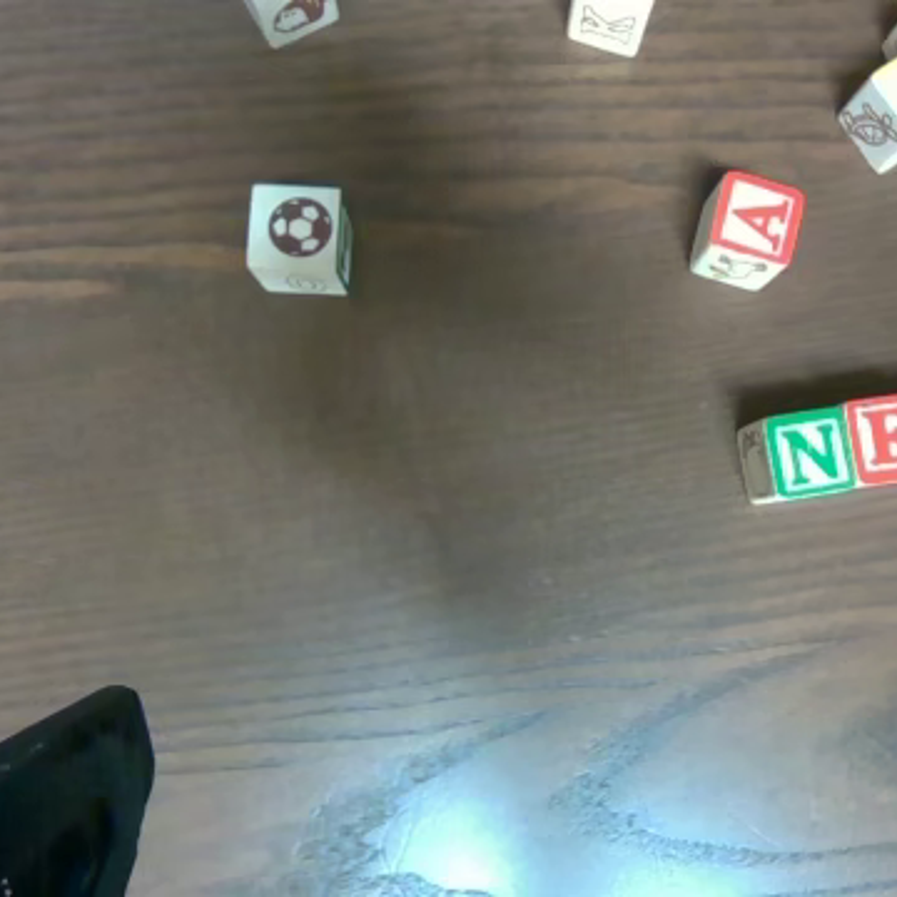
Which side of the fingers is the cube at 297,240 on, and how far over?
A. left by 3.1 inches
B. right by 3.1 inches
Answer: A
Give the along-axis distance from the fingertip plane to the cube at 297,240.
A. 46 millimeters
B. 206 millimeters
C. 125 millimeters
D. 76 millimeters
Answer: B
